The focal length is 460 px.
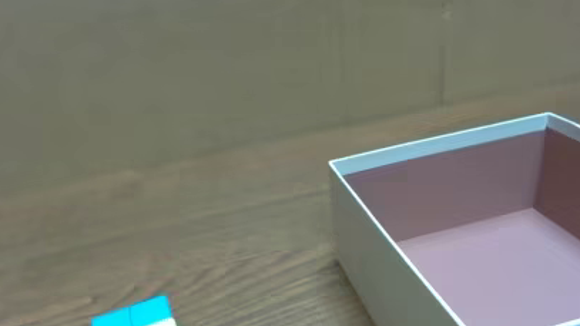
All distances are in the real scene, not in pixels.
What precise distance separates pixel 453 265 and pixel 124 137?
1.380 feet

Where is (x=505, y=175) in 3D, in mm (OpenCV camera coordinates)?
(178, 11, 389)

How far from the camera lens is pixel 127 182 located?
56.9 centimetres

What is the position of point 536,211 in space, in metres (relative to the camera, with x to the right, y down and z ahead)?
(0.218, 0.043, 0.413)

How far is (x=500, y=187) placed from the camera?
0.39m

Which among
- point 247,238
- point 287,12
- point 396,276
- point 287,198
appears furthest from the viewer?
point 287,12

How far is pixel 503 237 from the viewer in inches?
15.27

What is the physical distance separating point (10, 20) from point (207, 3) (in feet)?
0.71

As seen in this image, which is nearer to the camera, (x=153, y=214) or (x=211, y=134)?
(x=153, y=214)

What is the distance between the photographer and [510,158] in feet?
1.25

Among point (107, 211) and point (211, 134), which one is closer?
point (107, 211)

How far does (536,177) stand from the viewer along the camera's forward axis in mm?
400

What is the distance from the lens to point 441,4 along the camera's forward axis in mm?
613

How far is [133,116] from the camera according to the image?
1.890ft

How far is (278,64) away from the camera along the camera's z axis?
59.4cm

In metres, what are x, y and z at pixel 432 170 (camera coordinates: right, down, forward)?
(0.112, 0.006, 0.370)

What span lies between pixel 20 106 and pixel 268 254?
1.184ft

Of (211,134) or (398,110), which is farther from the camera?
(398,110)

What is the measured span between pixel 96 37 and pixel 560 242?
51.0cm

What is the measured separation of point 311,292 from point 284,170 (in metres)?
0.21

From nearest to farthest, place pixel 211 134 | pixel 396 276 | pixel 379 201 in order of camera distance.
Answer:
pixel 396 276 < pixel 379 201 < pixel 211 134

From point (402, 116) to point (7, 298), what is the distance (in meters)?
0.52

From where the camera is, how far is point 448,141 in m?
0.36
